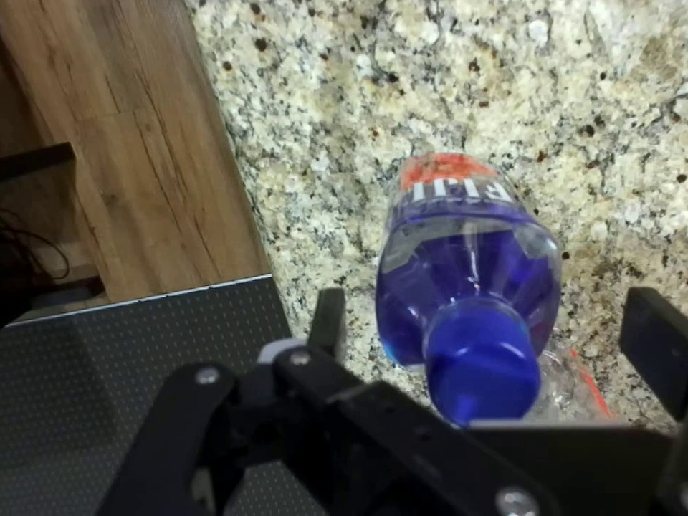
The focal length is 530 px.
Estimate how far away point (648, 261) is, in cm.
31.1
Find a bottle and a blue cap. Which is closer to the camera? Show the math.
Bottle: pixel (468, 292), depth ≈ 15.5 cm
Blue cap: pixel (481, 355), depth ≈ 13.1 cm
Comparison: 13.1 < 15.5
Closer to the camera: blue cap
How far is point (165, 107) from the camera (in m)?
1.122
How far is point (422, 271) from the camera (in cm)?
16.3
